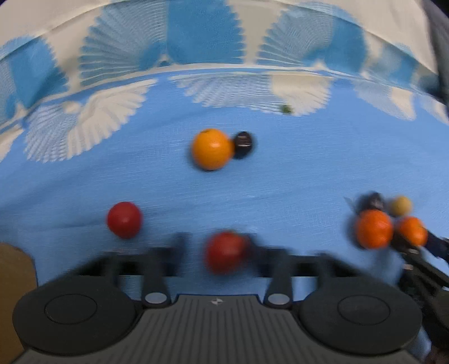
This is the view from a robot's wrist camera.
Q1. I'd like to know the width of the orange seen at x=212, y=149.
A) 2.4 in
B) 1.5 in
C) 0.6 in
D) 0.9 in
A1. B) 1.5 in

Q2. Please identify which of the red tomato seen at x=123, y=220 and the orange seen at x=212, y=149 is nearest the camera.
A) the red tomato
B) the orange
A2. A) the red tomato

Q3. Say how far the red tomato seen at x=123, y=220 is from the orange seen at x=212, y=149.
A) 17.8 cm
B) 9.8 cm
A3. B) 9.8 cm

